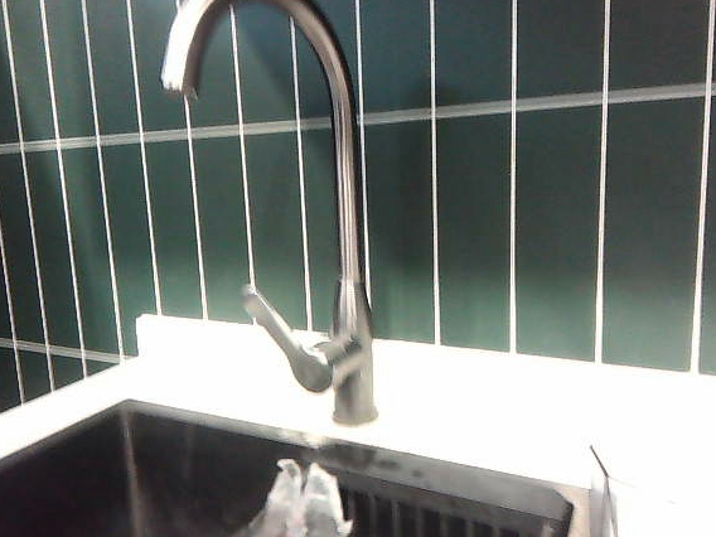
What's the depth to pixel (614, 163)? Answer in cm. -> Depth: 49.5 cm.
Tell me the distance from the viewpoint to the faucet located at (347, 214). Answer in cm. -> About 52.3 cm from the camera.
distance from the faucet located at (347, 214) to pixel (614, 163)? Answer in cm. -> Estimated: 23.6 cm.
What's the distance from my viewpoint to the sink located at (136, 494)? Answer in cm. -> 60.5 cm.
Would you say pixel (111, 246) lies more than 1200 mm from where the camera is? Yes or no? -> no
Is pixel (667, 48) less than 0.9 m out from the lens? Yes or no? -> yes
